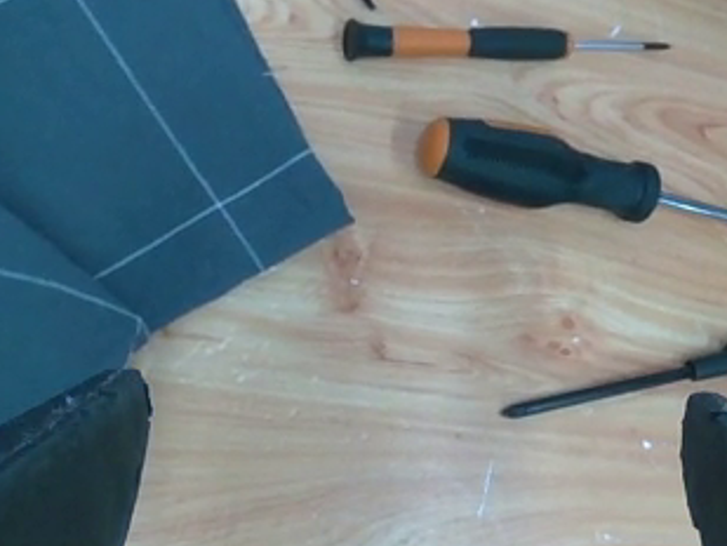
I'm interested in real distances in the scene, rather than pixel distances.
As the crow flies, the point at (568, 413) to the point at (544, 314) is 4.0 centimetres.
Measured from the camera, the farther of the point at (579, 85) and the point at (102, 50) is the point at (579, 85).
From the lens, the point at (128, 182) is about 32.0 centimetres away.
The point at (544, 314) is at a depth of 35.9 centimetres.
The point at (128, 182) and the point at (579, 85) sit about 18.7 centimetres from each other.
